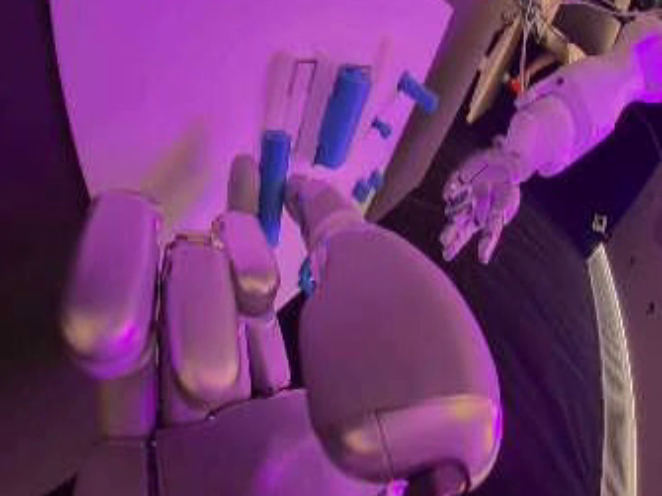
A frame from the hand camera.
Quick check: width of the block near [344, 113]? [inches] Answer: 1.0
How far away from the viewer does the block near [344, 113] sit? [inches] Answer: 6.7
